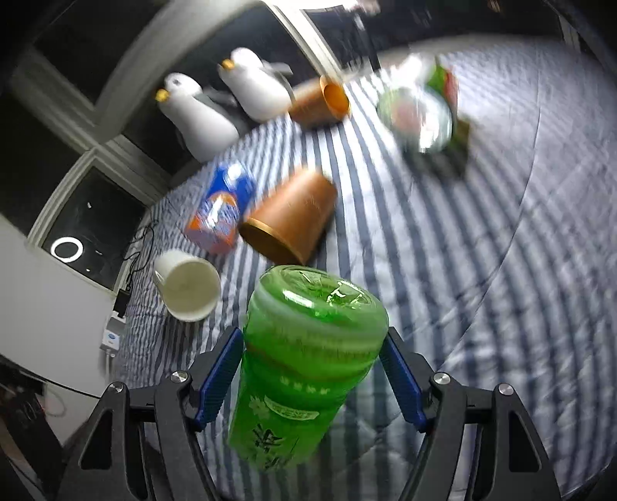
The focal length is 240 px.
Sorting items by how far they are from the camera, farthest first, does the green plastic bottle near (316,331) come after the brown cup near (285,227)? yes
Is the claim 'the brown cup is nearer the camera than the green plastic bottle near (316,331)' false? yes
